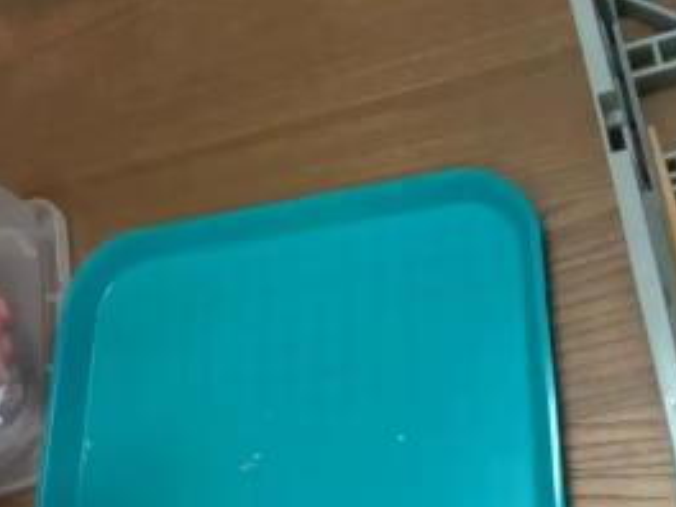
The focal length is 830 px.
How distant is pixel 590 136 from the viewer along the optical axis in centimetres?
44.6

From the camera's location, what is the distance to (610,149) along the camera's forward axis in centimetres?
32.9

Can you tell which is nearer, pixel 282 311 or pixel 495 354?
pixel 495 354

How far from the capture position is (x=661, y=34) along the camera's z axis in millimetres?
431

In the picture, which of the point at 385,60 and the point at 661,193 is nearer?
the point at 661,193

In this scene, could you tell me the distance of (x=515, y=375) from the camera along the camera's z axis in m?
0.416

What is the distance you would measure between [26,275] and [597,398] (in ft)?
1.187

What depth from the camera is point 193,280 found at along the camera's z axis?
1.762 feet

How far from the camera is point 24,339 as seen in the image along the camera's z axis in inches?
21.60

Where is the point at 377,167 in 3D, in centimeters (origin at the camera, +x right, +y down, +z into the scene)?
(2.6, -5.1, 50.6)

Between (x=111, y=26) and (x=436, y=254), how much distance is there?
0.336 meters

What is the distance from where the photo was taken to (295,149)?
0.540 m

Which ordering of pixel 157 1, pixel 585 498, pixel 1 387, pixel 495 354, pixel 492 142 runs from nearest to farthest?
pixel 585 498 → pixel 495 354 → pixel 492 142 → pixel 1 387 → pixel 157 1

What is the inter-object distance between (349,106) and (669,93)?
199mm

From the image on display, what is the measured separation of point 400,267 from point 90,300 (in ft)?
0.676

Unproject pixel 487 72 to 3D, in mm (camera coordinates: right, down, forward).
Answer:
(90, -108, 494)

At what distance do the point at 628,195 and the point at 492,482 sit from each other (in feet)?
0.542

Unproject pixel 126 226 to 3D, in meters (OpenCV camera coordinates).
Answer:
(-0.132, -0.017, 0.582)

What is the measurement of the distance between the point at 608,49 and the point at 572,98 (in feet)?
0.345

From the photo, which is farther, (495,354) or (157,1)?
(157,1)

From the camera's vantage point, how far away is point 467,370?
429mm

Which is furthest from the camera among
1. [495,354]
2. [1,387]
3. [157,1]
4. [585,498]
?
[157,1]

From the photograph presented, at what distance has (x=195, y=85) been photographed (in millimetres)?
601
